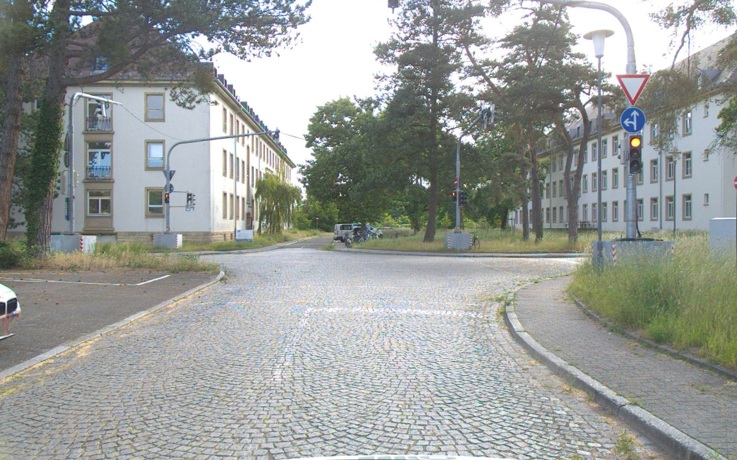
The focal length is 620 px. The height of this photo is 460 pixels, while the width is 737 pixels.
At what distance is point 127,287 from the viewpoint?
1540 centimetres

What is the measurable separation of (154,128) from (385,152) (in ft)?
60.0

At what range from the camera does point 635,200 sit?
63.9 m

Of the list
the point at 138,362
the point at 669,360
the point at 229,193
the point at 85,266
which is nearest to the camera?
the point at 669,360

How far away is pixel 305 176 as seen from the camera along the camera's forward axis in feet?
191

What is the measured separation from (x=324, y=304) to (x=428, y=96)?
33.9 metres

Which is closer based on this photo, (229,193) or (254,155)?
(229,193)

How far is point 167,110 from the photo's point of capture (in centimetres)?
4724

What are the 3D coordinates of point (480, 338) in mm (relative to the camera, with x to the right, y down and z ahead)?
(1526, 1538, 8929)

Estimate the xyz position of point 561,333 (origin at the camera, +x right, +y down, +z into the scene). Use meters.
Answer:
(2.61, 1.44, 8.68)

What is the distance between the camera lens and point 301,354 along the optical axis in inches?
292

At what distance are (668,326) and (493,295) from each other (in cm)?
709

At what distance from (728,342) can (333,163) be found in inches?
1930

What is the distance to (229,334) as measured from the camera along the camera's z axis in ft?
29.3

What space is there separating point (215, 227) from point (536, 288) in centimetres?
3753

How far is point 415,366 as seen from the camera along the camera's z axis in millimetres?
6967

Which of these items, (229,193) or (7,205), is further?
(229,193)

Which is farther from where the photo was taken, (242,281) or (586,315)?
(242,281)

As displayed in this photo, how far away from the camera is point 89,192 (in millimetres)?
47161

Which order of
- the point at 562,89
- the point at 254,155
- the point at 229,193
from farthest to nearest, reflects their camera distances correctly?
the point at 254,155 → the point at 229,193 → the point at 562,89

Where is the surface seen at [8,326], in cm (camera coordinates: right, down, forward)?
(-437, 115, 740)

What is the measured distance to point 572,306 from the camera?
11471 mm

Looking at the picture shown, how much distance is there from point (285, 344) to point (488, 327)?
3526 mm
